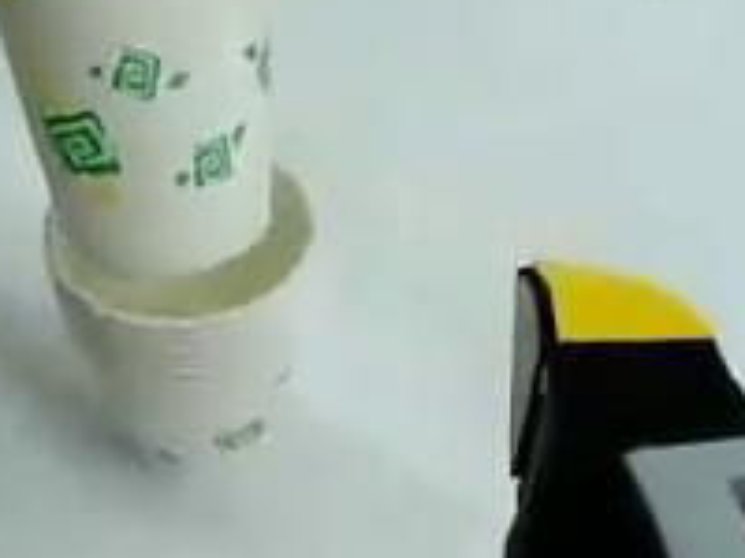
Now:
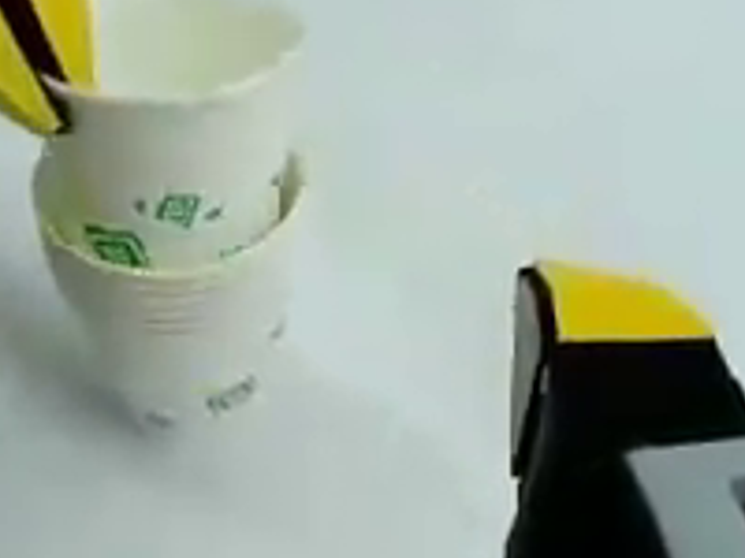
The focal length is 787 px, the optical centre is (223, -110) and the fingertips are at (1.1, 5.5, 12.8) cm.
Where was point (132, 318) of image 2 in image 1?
[142, 364]
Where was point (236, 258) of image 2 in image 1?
[245, 308]
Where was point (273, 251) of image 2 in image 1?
[282, 300]
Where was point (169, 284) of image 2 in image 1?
[178, 331]
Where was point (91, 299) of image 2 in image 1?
[102, 345]
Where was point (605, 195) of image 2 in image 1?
[611, 218]
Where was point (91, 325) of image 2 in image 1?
[101, 369]
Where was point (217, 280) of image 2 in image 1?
[226, 329]
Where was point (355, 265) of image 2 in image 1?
[364, 305]
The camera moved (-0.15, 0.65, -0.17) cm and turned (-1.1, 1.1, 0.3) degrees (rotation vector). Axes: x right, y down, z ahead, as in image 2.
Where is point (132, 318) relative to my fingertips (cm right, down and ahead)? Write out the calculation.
Match in image 1: (142, 364)
Lens distortion: too large to triangulate
Depth by eye ≈ 18.1 cm
Right of the camera ≈ -2.3 cm
Down from the camera ≈ 11.1 cm
From the fingertips = (right, down, depth) − fingertips = (-2.3, 11.1, 18.1) − (1.1, 5.5, 12.8) = (-3.4, 5.6, 5.3) cm
Is that point where the fingertips would close? no
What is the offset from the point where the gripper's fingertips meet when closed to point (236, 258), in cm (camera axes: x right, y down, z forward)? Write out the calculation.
Match in image 1: (245, 308)
Lens distortion: too large to triangulate
Depth by eye ≈ 17.7 cm
Right of the camera ≈ 0.3 cm
Down from the camera ≈ 9.0 cm
From the fingertips = (right, down, depth) − fingertips = (0.3, 9.0, 17.7) − (1.1, 5.5, 12.8) = (-0.8, 3.5, 4.9) cm
Is that point where the fingertips would close? no
